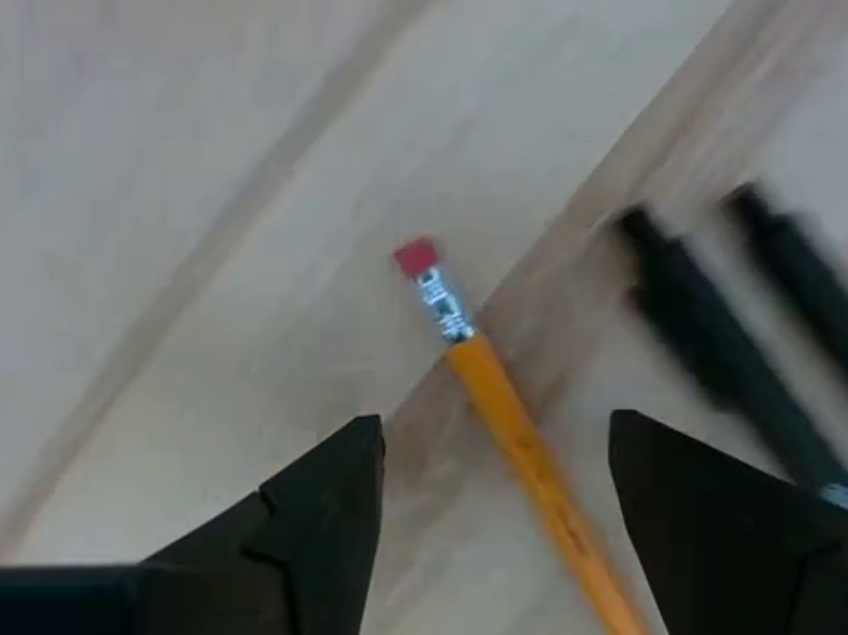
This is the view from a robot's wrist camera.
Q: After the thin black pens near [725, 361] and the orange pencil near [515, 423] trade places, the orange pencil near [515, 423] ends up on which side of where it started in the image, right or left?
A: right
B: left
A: A
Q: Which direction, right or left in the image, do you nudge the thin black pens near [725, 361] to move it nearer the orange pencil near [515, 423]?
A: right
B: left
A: B
